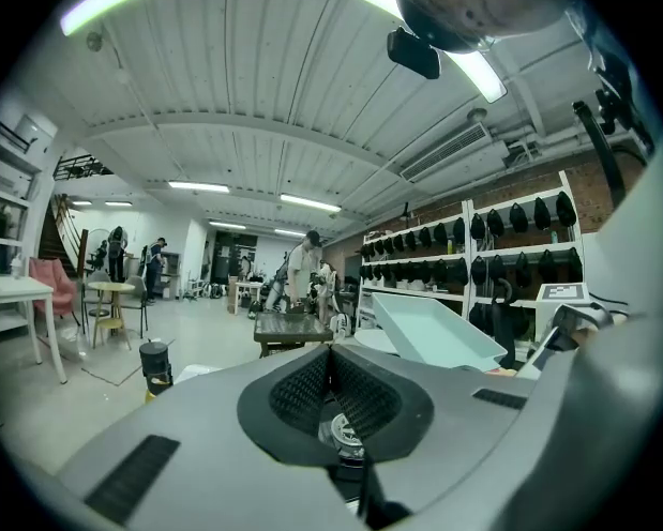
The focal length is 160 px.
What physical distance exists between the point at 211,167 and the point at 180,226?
8.069 feet

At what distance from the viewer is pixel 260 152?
7.410ft

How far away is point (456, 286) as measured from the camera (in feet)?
5.712

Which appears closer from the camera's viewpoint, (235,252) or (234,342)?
(234,342)

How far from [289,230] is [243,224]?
4.997 ft

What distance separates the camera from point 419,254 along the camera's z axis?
96.28 inches

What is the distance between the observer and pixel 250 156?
233.9 cm

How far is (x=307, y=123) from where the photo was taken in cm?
171.5

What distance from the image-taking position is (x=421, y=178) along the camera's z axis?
2.201 m

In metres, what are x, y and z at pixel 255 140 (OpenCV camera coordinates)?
(-1.157, -1.922, 1.986)

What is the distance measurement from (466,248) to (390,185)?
215.3 centimetres

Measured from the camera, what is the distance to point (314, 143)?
1.838 m

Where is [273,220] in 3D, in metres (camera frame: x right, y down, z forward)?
(-1.872, -1.484, 4.978)

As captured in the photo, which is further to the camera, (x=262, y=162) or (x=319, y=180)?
(x=319, y=180)

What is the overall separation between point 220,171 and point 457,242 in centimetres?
422.1

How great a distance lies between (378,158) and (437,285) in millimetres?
2014

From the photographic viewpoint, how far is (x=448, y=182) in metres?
2.059

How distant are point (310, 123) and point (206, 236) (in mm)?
5070

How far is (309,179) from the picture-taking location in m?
3.057

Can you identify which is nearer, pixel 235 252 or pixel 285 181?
pixel 285 181

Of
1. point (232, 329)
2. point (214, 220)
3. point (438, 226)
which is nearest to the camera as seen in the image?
point (438, 226)

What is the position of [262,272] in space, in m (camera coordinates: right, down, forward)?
(-2.123, 0.214, 4.778)

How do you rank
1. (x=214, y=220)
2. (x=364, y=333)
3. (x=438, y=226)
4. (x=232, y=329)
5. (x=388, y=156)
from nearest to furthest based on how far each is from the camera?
(x=364, y=333), (x=438, y=226), (x=388, y=156), (x=232, y=329), (x=214, y=220)
